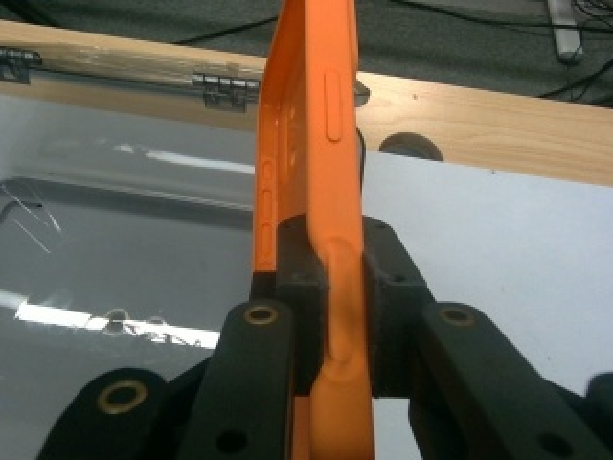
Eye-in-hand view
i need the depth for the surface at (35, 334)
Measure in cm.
Estimated at 22.0 cm.
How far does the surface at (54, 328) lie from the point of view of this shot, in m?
Roughly 0.223 m from the viewpoint.
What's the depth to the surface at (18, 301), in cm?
The depth is 22.8 cm.
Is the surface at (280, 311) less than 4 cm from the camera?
no
